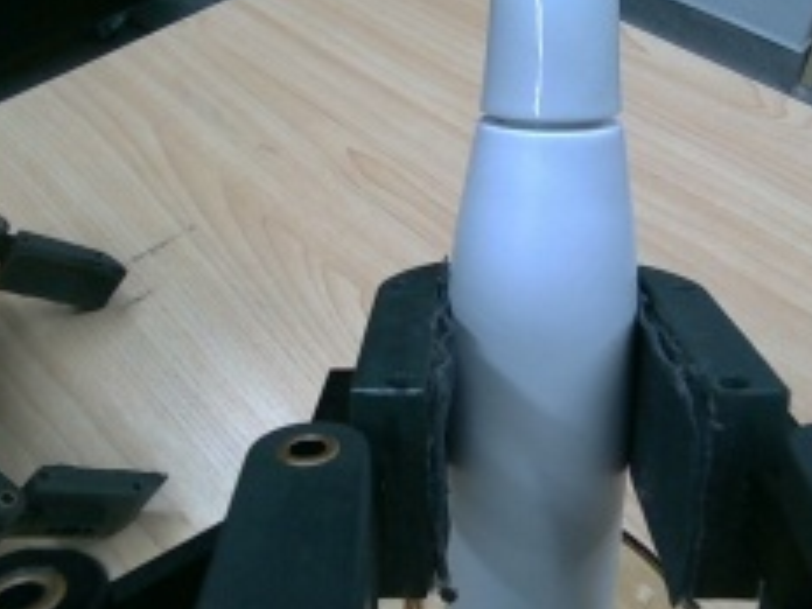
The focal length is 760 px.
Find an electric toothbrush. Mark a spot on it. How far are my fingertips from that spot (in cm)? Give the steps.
Where the fingertips would meet: pixel (531, 323), depth ≈ 11.2 cm
Electric toothbrush: pixel (544, 295), depth ≈ 8.6 cm
Ahead = object depth - fingertip depth = 8.6 - 11.2 = -2.6 cm
Right of the fingertips ≈ -0.1 cm
Down from the fingertips ≈ -0.5 cm
Total distance = √(ahead² + right² + down²) = √((-2.6)² + (-0.1)² + (-0.5)²) = 2.6 cm
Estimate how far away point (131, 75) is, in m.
0.401
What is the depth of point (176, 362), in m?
0.282
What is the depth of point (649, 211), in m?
0.333
